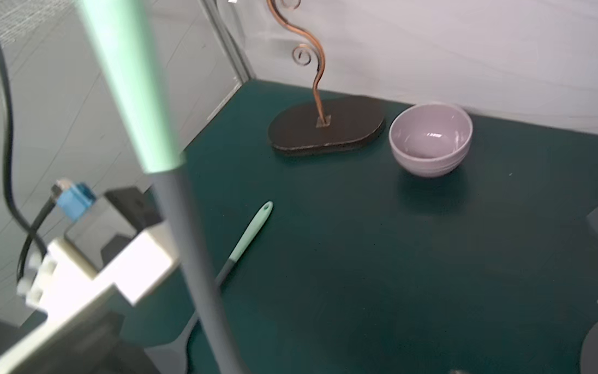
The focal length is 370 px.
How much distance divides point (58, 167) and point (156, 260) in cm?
54.0

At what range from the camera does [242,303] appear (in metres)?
0.511

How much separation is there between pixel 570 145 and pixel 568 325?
0.267 meters

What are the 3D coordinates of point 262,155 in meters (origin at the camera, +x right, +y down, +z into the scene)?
(-0.065, -0.056, 0.705)

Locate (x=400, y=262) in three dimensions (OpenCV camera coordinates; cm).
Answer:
(13.8, 9.4, 48.2)

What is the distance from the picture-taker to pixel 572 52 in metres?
0.455

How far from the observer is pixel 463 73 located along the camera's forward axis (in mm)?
562

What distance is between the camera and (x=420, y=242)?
0.493 meters

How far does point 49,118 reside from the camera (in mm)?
594

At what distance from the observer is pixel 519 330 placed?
391 millimetres

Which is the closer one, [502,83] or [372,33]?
[502,83]

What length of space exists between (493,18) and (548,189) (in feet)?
0.758

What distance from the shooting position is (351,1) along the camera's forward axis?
0.588 metres

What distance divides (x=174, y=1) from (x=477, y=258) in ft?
2.163

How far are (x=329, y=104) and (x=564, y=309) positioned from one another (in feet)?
1.592

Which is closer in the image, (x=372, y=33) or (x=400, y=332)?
(x=400, y=332)

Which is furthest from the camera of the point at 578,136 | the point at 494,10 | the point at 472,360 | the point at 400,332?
the point at 578,136

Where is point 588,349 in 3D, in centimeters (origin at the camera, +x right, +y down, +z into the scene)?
(29.9, 15.6, 35.9)

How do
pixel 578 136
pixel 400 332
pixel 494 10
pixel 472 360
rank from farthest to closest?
pixel 578 136, pixel 494 10, pixel 400 332, pixel 472 360

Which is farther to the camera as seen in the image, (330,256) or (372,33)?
(372,33)

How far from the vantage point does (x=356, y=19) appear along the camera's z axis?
60.5 centimetres

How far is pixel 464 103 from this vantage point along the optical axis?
23.49 inches

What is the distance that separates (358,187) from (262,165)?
195 millimetres
